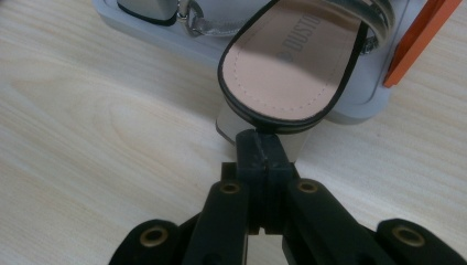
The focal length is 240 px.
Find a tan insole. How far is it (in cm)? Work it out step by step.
Location: (285, 62)
Endpoints: (243, 34), (339, 81)
Size in pixels = sqrt((339 - 243)**2 + (81 - 34)**2) = 107 px
Actual size ~ 4.5 cm
Distance = focal length * actual size / size in pixels = 240 * 4.5 / 107 = 10.1 cm
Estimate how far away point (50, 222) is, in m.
0.162
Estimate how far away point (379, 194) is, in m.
0.157
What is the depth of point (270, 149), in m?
0.087
